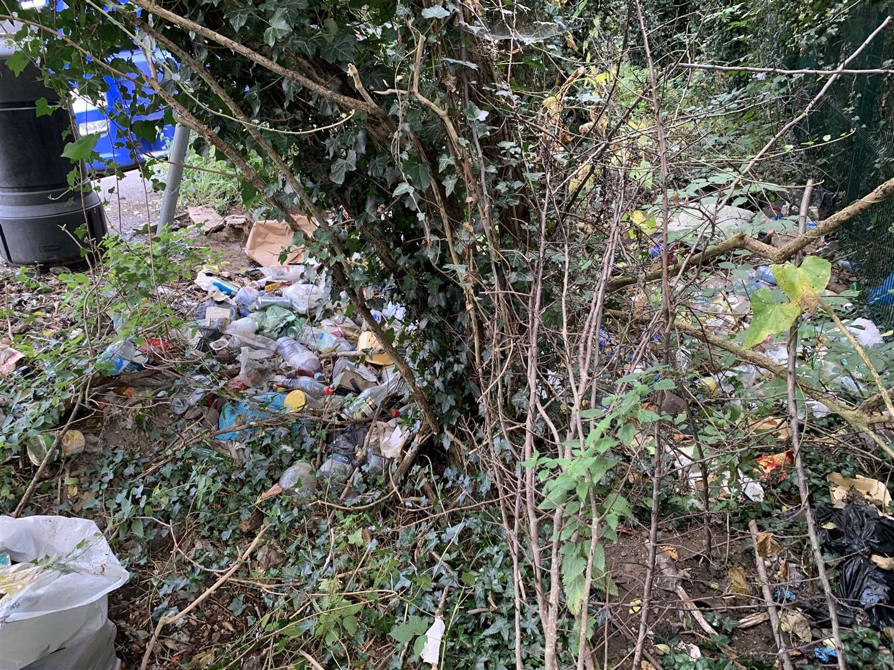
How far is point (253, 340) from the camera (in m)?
3.992
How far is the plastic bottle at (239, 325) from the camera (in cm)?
410.2
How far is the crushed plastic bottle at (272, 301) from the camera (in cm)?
442.2
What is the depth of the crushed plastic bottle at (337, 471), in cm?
305.7
